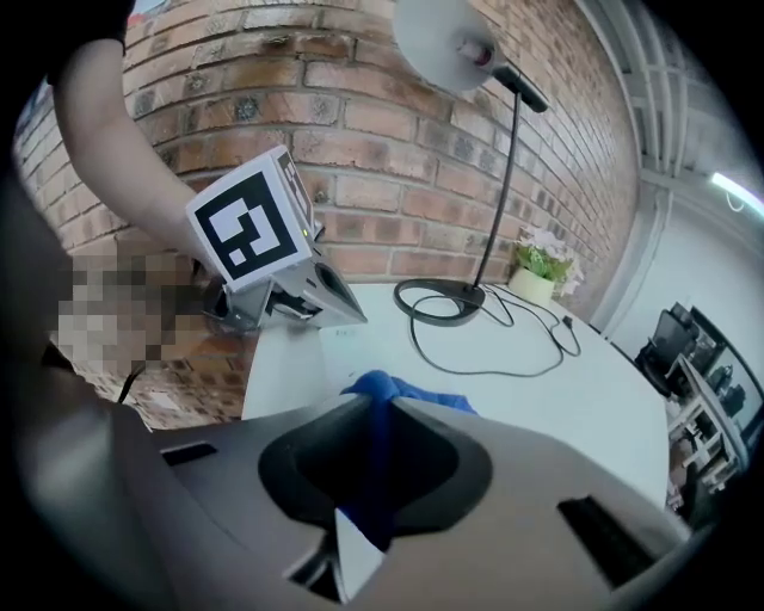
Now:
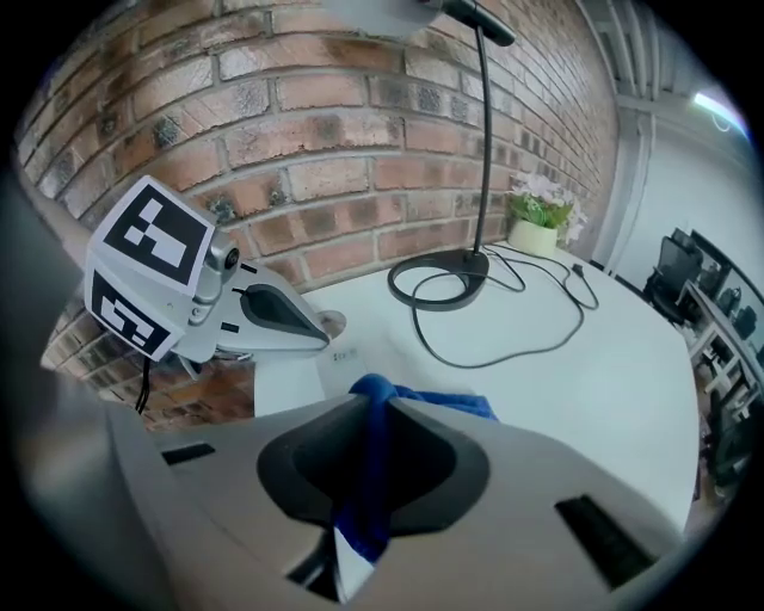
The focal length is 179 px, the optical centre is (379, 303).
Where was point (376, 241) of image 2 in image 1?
[392, 257]
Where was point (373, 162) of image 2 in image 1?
[405, 190]
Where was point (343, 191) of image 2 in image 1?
[375, 207]
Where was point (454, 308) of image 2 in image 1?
[447, 325]
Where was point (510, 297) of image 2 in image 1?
[498, 328]
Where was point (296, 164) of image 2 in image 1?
[345, 174]
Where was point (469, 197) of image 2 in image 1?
[480, 238]
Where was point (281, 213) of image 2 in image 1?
[321, 210]
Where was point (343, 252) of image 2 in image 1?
[361, 258]
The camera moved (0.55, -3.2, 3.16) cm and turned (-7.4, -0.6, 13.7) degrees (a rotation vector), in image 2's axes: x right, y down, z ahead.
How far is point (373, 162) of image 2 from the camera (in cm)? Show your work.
Match in image 1: (405, 190)
Lens distortion: too large to triangulate
Depth ≈ 22.1 cm
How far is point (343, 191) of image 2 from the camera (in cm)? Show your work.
Match in image 1: (375, 207)
Lens distortion: too large to triangulate
Depth ≈ 22.8 cm
